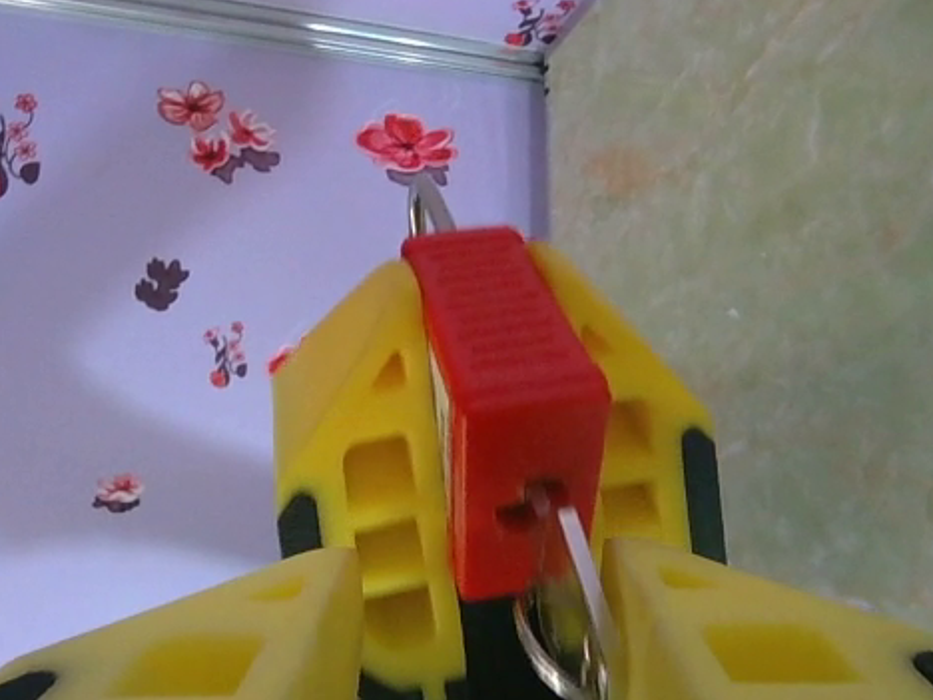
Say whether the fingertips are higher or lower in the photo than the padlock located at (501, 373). lower
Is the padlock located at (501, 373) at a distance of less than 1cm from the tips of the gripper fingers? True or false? false
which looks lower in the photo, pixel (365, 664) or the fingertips pixel (365, 664)
